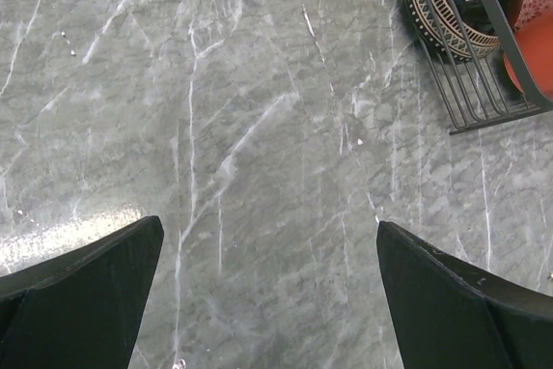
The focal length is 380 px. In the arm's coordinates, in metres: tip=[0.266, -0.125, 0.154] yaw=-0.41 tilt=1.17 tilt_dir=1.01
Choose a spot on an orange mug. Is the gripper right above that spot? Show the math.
Orange mug: pixel (542, 40)
Spot straight below the gripper: (215, 253)
Error right in the picture ~ 0.295 m
Error up in the picture ~ 0.209 m
Picture right, in the arm's axes = (cos(yaw), sin(yaw)) = (cos(-0.41), sin(-0.41)) = (0.917, -0.399)
Picture up, in the arm's axes = (-sin(yaw), cos(yaw)) = (0.399, 0.917)
Move = error right * picture right + error up * picture up = 0.295 * (0.917, -0.399) + 0.209 * (0.399, 0.917) = (0.354, 0.074) m
New position = tip + move = (0.266, -0.125) + (0.354, 0.074) = (0.620, -0.051) m
Distance to move = sqrt(0.354**2 + 0.074**2) = 0.362 m
Lined up (within 0.02 m)? 0.362 >= 0.02, so no
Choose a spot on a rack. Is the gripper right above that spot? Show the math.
Rack: pixel (479, 96)
Spot straight below the gripper: (215, 253)
Error right in the picture ~ 0.258 m
Error up in the picture ~ 0.167 m
Picture right, in the arm's axes = (cos(yaw), sin(yaw)) = (cos(-0.41), sin(-0.41)) = (0.917, -0.399)
Picture up, in the arm's axes = (-sin(yaw), cos(yaw)) = (0.399, 0.917)
Move = error right * picture right + error up * picture up = 0.258 * (0.917, -0.399) + 0.167 * (0.399, 0.917) = (0.303, 0.050) m
New position = tip + move = (0.266, -0.125) + (0.303, 0.050) = (0.569, -0.075) m
Distance to move = sqrt(0.303**2 + 0.050**2) = 0.307 m
Lined up (within 0.02 m)? 0.307 >= 0.02, so no
